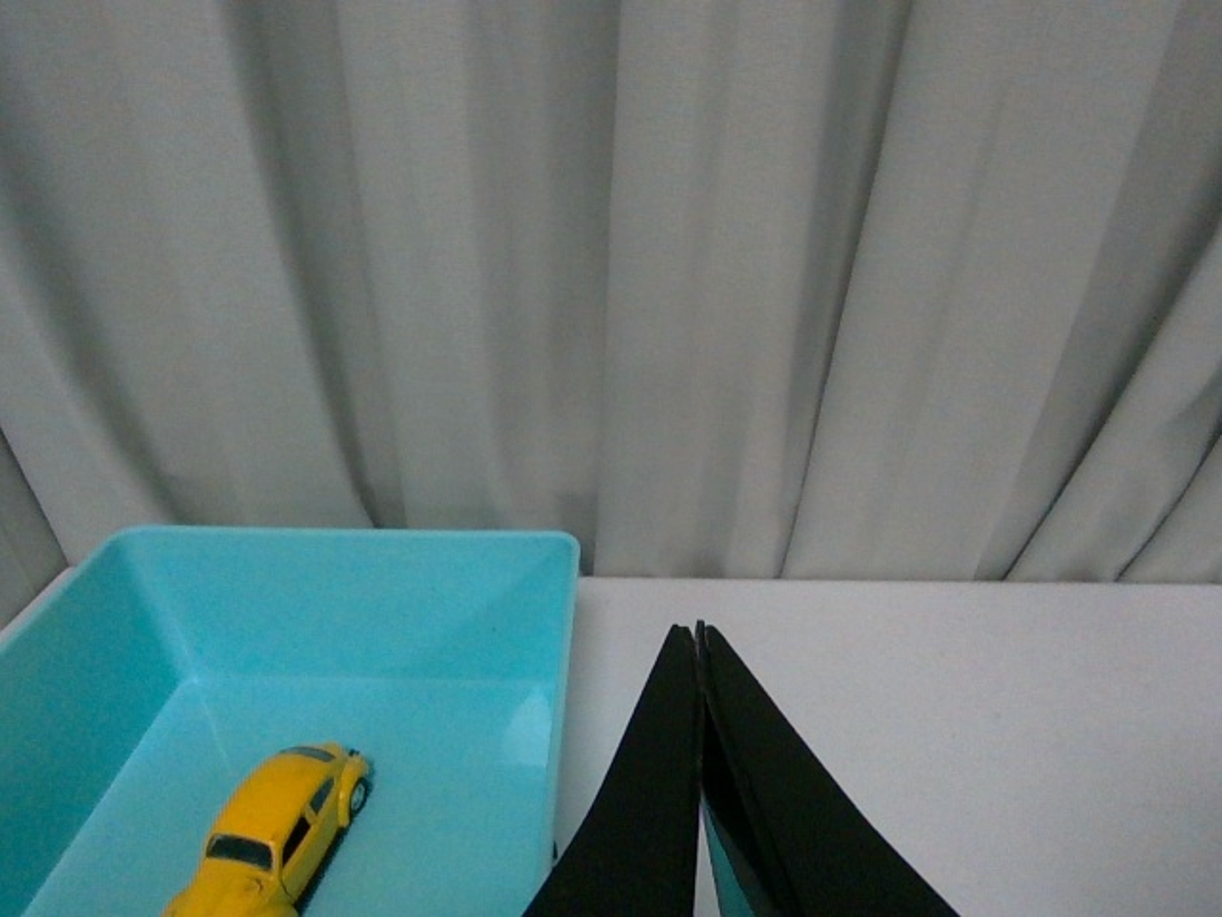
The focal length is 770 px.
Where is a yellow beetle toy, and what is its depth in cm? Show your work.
Location: (268, 841)
Endpoints: (220, 811), (319, 868)
Apparent size = sqrt((319 - 220)^2 + (868 - 811)^2) = 114 px
True size ≈ 4.9 cm
Distance from the camera = focal length * true size / apparent size = 770 * 4.9 / 114 = 33.1 cm
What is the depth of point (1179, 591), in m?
0.522
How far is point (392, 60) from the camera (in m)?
0.338
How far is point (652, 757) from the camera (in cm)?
7.3
